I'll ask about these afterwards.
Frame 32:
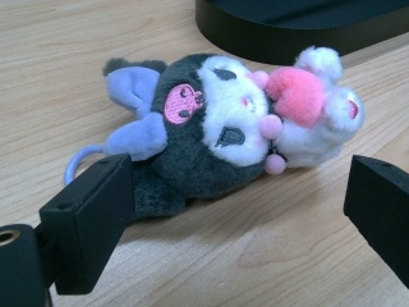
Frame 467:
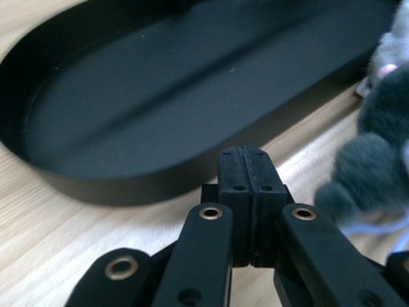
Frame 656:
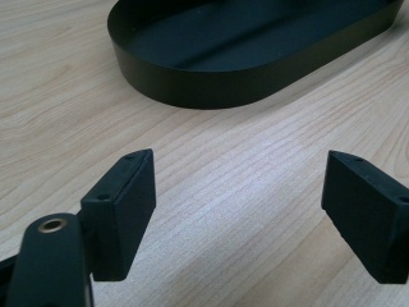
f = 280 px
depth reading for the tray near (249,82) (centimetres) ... 17.9
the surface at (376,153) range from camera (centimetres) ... 16.3
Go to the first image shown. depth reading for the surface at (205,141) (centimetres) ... 11.4
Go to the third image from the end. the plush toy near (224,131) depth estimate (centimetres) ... 11.6
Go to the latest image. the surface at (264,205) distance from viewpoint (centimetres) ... 14.5
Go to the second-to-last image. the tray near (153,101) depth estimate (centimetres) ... 17.5
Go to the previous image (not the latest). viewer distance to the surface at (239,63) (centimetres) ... 18.9
